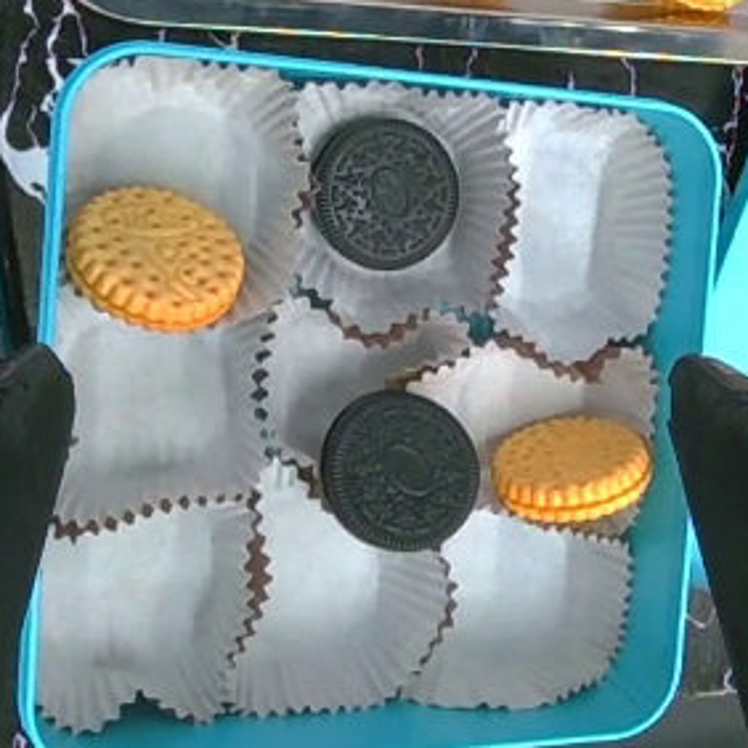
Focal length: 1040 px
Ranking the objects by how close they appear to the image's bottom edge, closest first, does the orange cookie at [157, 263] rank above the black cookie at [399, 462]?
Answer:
no
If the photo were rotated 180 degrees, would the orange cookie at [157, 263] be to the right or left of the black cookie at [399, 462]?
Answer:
right
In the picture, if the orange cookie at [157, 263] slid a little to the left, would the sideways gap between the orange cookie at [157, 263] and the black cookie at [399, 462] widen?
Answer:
yes
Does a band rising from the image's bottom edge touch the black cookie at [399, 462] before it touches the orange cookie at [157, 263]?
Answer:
yes
